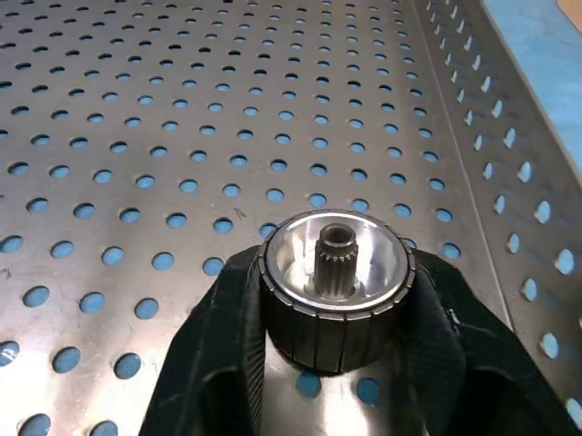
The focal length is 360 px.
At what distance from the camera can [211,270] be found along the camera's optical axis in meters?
0.114

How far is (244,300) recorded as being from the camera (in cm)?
7.2

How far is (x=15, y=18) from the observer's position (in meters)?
0.191

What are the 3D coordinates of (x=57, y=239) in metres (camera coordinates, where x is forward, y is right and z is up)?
(0.116, -0.074, -0.006)

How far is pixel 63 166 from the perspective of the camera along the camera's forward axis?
5.31 inches

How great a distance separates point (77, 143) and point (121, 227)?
52 mm

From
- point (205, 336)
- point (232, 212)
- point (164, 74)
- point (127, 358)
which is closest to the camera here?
point (205, 336)

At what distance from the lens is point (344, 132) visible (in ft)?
0.502

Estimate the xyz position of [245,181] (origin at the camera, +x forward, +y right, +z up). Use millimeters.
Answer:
(134, -15, 15)

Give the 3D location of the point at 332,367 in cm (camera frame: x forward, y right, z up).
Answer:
(8.9, 1.2, -3.6)

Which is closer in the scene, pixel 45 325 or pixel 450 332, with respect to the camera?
pixel 450 332

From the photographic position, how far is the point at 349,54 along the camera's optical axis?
0.637 ft

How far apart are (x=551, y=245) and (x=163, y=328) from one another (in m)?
0.115

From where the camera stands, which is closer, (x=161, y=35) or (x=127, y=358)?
(x=127, y=358)

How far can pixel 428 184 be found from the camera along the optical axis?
14.0cm

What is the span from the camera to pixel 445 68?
17.6 cm

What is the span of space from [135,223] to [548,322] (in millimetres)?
130

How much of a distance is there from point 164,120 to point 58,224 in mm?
60

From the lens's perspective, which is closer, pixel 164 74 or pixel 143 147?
pixel 143 147

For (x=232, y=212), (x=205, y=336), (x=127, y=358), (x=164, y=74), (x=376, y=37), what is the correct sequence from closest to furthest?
(x=205, y=336) < (x=127, y=358) < (x=232, y=212) < (x=164, y=74) < (x=376, y=37)

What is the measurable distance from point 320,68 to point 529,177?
0.110m

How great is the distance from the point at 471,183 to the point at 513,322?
0.056 m

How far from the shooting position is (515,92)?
5.14 inches
